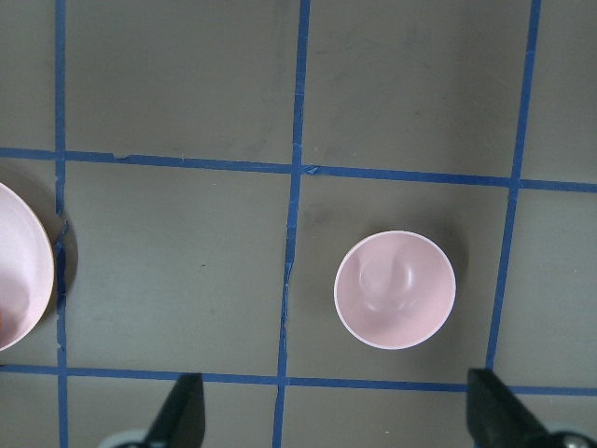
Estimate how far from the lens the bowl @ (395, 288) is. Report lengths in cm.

47.5 centimetres

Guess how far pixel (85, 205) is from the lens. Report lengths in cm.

45.3 centimetres

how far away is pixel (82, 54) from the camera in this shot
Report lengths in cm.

43.2 centimetres

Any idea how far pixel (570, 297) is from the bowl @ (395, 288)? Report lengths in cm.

20.2 centimetres

